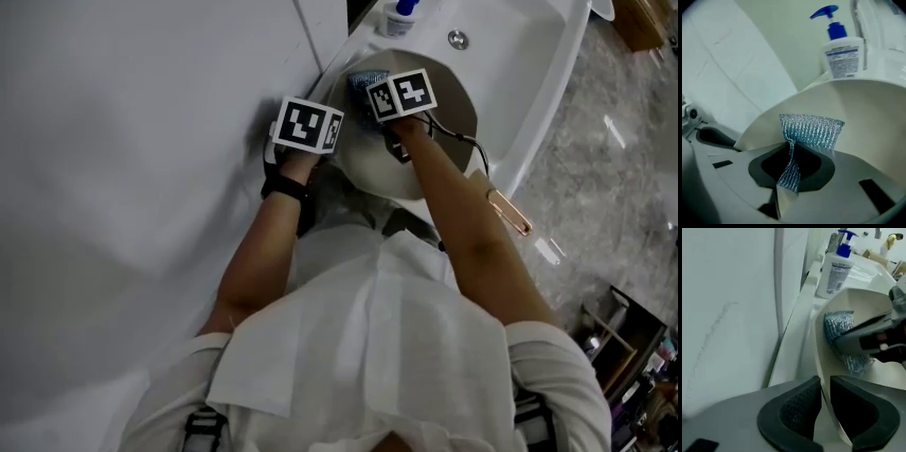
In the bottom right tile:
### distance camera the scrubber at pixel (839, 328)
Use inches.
The scrubber at pixel (839, 328) sits about 6.5 in away.

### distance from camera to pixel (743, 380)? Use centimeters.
The camera is 8.6 cm from pixel (743, 380).

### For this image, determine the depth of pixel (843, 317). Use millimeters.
Approximately 170 mm.

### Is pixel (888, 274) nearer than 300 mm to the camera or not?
No

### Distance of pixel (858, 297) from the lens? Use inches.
I'd say 8.0 in.

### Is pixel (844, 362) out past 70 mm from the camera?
Yes

